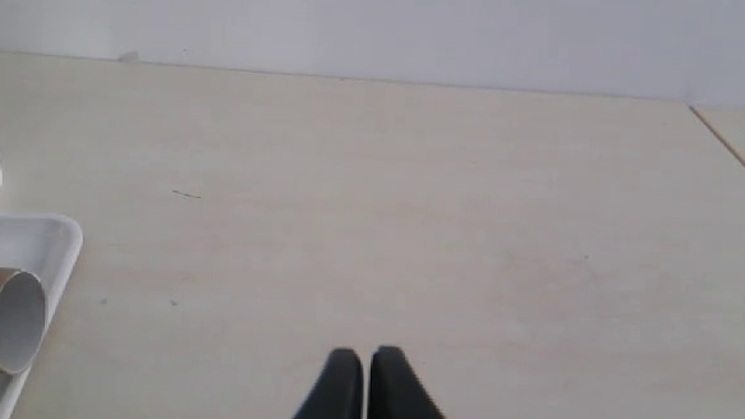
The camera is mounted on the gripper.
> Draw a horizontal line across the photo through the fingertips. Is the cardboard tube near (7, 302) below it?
No
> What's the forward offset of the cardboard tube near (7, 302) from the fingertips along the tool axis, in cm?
17.6 centimetres
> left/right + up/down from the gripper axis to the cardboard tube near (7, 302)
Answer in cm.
Left by 17.4 centimetres; down by 7.0 centimetres
